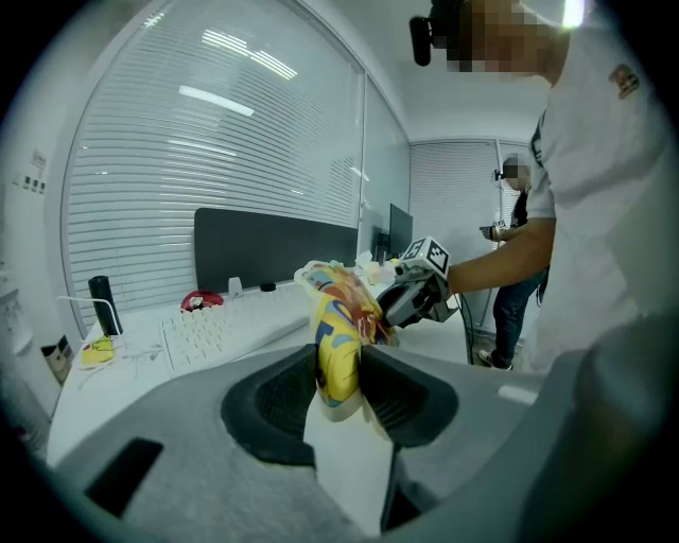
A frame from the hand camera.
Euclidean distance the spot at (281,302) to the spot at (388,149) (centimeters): 164
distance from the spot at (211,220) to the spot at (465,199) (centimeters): 235
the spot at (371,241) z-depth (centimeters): 126
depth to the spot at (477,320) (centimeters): 167
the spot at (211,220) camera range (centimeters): 35
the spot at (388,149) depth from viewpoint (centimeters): 128
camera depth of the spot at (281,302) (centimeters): 36
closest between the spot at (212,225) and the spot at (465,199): spot at (212,225)
